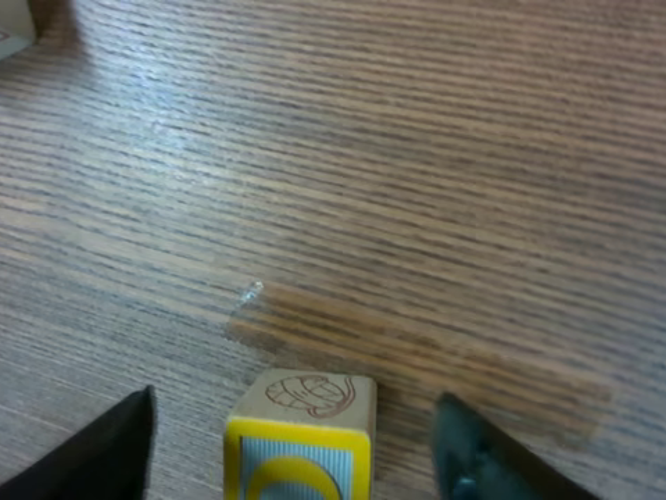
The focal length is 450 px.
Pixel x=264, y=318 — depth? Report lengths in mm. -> 117 millimeters
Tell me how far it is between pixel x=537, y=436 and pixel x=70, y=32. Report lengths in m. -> 0.160 meters
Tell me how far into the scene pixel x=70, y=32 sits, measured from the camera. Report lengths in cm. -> 11.8 centimeters
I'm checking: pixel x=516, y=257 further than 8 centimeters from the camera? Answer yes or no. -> yes
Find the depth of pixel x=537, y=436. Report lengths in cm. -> 11.0 centimeters
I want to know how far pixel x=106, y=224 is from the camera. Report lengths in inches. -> 4.8 inches
